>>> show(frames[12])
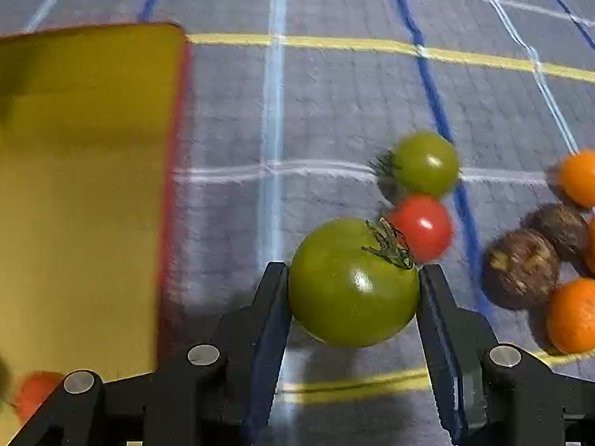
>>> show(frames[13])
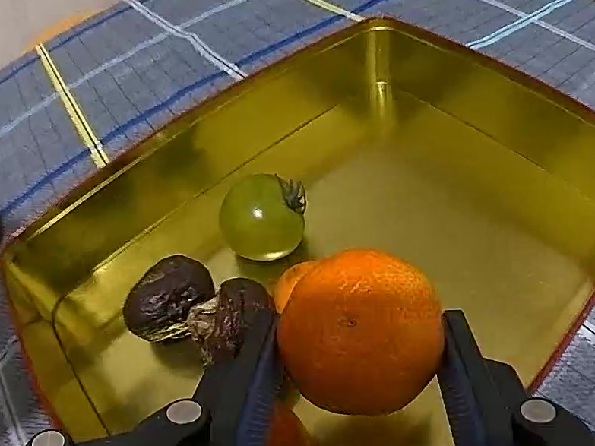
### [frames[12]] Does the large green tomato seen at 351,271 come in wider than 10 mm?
yep

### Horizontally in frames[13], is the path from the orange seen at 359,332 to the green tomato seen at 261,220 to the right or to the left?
left

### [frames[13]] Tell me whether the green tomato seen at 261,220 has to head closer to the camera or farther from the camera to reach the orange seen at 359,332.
closer

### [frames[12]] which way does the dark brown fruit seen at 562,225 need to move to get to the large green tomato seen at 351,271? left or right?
left

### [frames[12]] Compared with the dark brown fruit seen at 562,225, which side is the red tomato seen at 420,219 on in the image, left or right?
left

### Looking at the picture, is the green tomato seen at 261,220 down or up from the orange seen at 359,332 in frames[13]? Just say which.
up

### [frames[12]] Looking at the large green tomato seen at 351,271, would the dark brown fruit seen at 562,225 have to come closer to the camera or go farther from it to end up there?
closer

